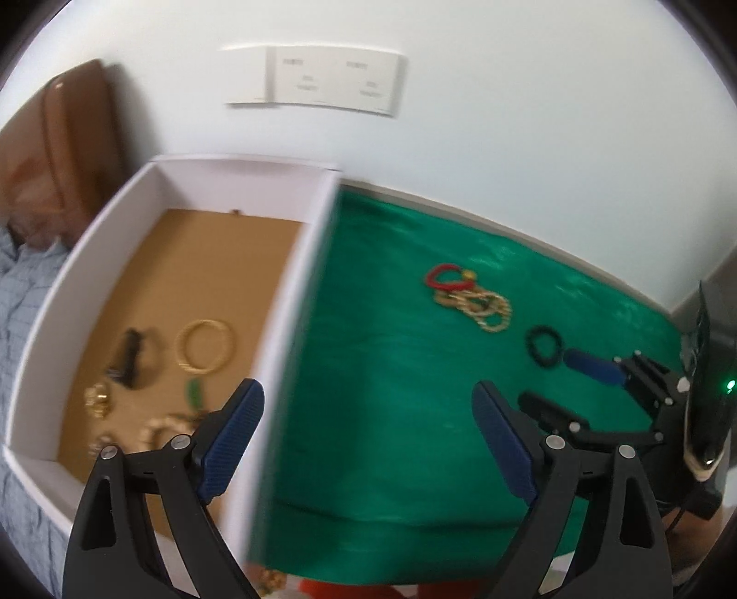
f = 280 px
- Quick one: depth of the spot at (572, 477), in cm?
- About 5.0 cm from the camera.
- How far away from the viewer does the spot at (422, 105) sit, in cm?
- Somewhere near 29.6 cm.
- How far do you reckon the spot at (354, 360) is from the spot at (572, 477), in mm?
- 269 mm or so.
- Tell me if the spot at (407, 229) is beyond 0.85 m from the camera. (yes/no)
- no
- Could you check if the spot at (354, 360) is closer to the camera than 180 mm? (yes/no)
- no
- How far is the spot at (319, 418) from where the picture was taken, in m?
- It's about 0.269 m away.
